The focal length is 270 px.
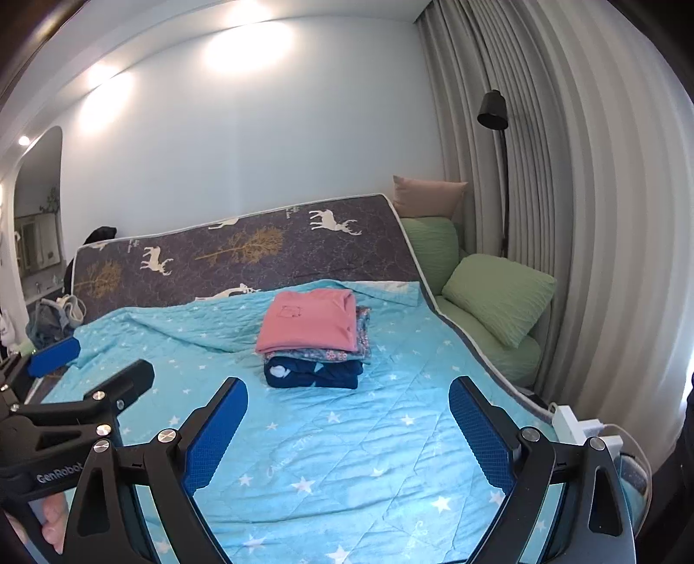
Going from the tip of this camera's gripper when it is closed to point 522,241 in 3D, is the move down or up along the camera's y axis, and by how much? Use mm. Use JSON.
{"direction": "up", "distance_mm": 313}

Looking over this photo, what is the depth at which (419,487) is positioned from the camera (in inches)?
11.82

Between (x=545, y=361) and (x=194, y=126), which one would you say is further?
(x=194, y=126)

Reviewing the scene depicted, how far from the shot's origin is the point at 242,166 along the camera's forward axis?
1256 millimetres

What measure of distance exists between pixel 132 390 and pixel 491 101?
119.0 centimetres

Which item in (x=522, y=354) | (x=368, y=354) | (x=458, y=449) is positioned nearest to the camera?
(x=458, y=449)

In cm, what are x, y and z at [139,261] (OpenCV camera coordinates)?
(-114.5, -23.6, 111.4)

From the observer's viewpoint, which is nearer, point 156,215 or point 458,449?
point 458,449

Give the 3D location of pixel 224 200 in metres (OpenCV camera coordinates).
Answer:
(-0.690, -0.583, 1.291)

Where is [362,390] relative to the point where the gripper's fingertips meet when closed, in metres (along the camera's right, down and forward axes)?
(0.026, 0.138, 0.401)

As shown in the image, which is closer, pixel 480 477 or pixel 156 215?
pixel 480 477

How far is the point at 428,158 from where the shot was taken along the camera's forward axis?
1.424 m

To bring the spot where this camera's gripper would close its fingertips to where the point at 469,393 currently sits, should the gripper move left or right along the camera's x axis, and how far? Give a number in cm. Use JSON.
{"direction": "right", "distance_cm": 4.8}

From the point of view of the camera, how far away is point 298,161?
130.9cm

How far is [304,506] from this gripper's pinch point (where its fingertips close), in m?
0.263

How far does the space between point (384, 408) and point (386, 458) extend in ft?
0.426

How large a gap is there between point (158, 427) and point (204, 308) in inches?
25.14

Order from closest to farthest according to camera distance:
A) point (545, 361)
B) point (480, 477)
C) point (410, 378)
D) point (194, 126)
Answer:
point (480, 477), point (410, 378), point (545, 361), point (194, 126)

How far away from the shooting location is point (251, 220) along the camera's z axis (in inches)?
50.86

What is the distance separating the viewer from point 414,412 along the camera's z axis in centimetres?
47.4

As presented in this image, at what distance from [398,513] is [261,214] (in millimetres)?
1401

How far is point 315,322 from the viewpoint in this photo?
51.1cm

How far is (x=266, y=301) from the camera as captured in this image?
98.6 centimetres

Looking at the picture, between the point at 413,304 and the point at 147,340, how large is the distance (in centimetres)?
108.4

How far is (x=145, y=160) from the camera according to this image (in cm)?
108.7

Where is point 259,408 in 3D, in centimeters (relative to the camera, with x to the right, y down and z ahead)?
(-16.8, 19.3, 45.6)

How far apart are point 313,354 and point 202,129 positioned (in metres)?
1.501
